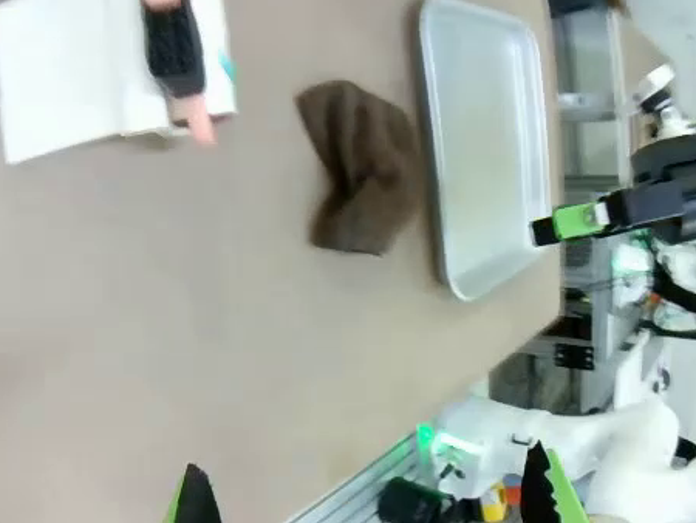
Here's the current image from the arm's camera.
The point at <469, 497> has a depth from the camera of 0.921 m.
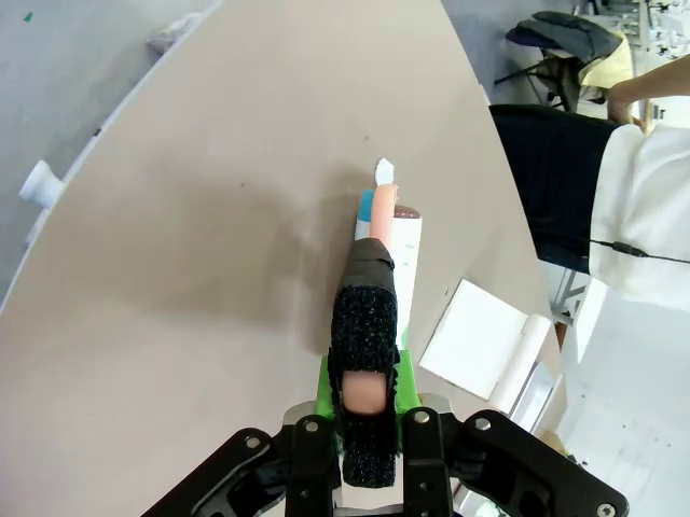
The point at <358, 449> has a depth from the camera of 0.119 m.
